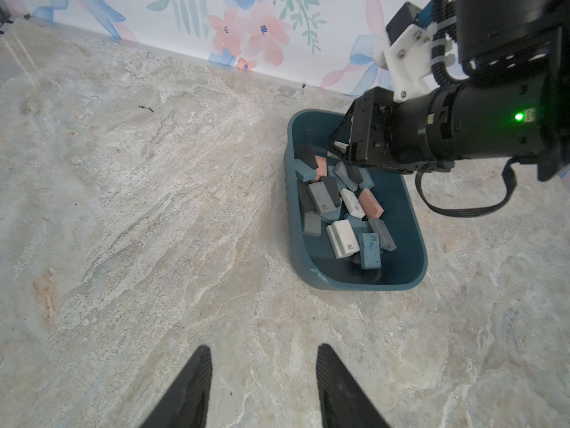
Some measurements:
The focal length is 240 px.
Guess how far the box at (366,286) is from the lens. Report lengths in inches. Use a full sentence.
The box at (366,286) lies at roughly 10.1in from the camera.
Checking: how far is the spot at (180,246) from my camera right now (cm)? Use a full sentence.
Looking through the camera, the spot at (180,246) is about 28.3cm away.
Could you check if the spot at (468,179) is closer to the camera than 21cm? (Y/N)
N.
